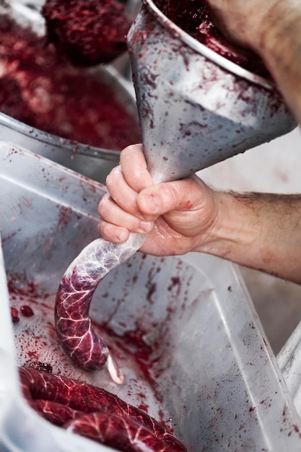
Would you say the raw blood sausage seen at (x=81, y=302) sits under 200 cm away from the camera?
yes
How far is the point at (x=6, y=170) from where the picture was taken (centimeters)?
94.0 cm
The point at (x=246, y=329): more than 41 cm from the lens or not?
yes
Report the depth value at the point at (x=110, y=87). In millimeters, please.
1266 mm
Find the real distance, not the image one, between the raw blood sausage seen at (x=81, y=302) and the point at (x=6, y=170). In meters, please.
0.183 m
